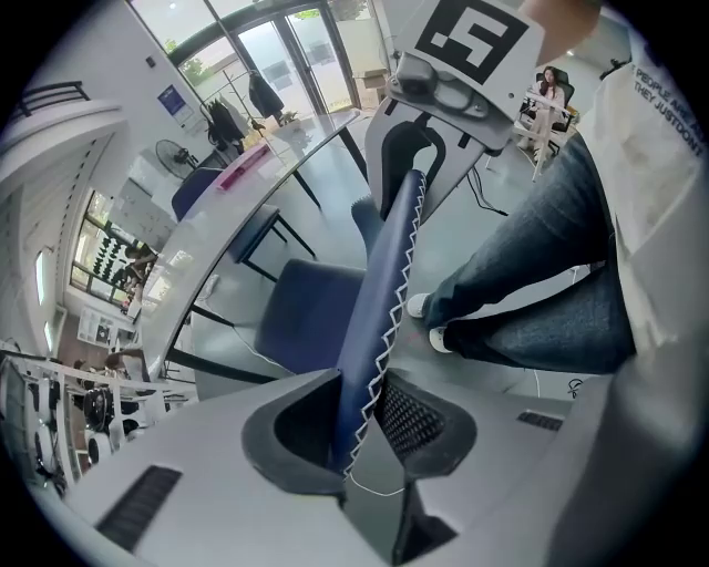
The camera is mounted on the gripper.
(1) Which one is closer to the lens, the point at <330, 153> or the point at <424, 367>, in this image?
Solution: The point at <424, 367>, it seems.
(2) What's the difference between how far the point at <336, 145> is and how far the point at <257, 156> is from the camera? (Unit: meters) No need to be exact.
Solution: Something like 1.42 m.
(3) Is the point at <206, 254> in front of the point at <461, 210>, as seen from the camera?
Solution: Yes
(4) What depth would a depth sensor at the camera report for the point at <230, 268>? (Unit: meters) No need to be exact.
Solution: 1.48 m from the camera.
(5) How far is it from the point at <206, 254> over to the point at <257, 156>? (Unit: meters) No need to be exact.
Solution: Looks like 0.47 m.
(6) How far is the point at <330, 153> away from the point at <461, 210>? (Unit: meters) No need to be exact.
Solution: That's roughly 1.82 m.
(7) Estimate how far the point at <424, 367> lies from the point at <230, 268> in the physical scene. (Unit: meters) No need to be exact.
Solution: Roughly 1.86 m in a straight line.
